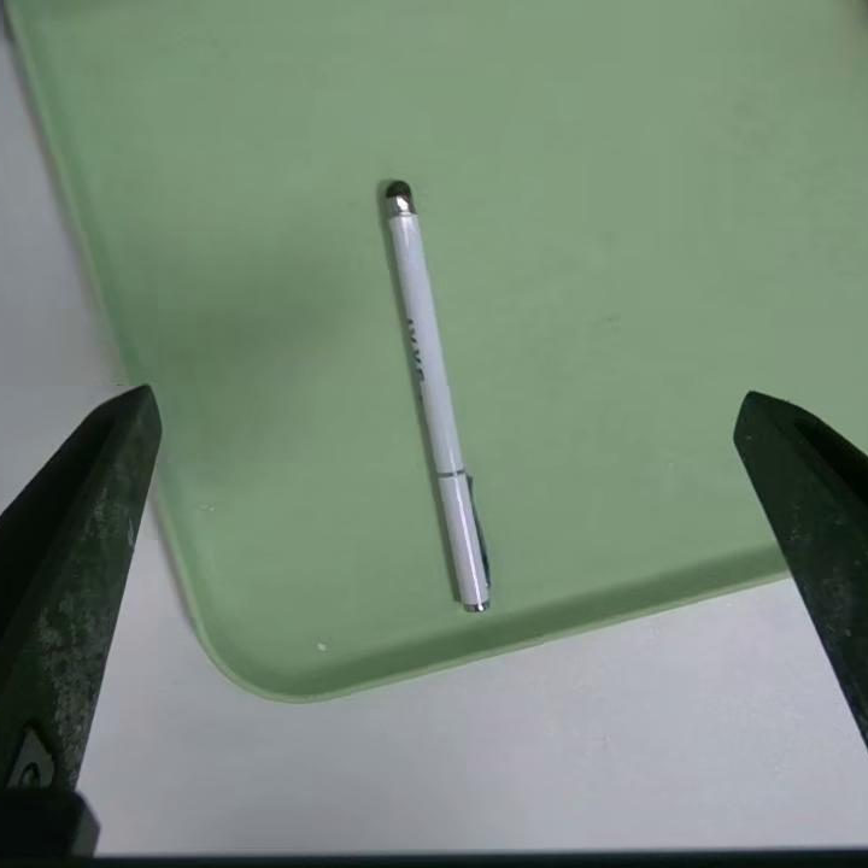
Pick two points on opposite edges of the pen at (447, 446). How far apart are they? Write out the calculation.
Real size ≈ 13.9 cm
Opposite edges: (396, 180), (479, 611)
Apparent size = √((479 - 396)² + (611 - 180)²) = 439 px
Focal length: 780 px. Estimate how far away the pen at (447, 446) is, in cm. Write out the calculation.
Distance = focal length × real size / apparent size = 780 × 13.9 / 439 = 24.7 cm
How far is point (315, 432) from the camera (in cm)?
25.3
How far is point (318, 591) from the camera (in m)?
0.26
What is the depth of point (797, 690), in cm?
27.3
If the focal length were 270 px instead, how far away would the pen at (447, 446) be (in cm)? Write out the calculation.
Distance = focal length × real size / apparent size = 270 × 13.9 / 439 = 8.5 cm
